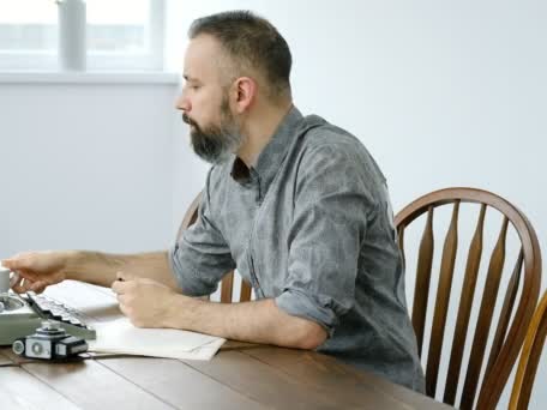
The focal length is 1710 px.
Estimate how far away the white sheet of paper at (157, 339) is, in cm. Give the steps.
Edge pixels: (96, 334), (224, 343)
Physical size ≈ 19.9 cm
Size in the image = √((224 - 96)² + (343 - 334)²) = 128 px
Distance from the camera = focal length × physical size / size in the image = 1710 × 19.9 / 128 = 265.9 cm
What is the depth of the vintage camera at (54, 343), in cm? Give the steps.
Edge pixels: (11, 345), (88, 345)
Physical size ≈ 11.6 cm
Size in the image = 88 - 11 = 77 px
Distance from the camera = focal length × physical size / size in the image = 1710 × 11.6 / 77 = 257.6 cm
